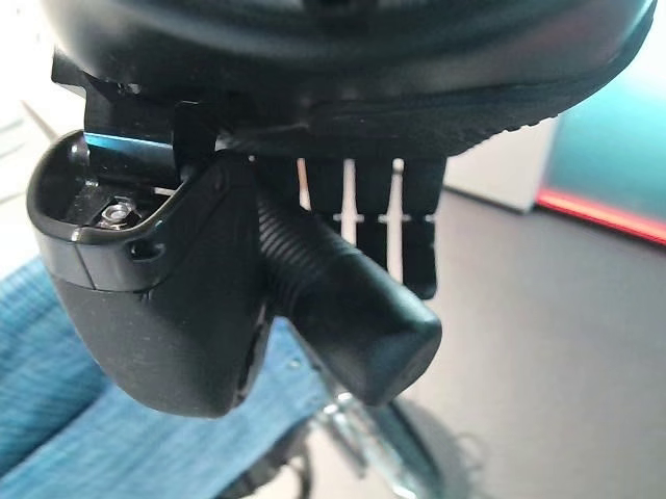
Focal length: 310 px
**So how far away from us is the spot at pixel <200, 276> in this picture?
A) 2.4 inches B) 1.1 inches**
A

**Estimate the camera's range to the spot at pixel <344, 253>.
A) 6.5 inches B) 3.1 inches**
B

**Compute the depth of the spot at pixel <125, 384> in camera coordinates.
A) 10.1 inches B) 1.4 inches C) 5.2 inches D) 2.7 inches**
D

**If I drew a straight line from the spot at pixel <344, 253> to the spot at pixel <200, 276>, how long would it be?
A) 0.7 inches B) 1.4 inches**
B

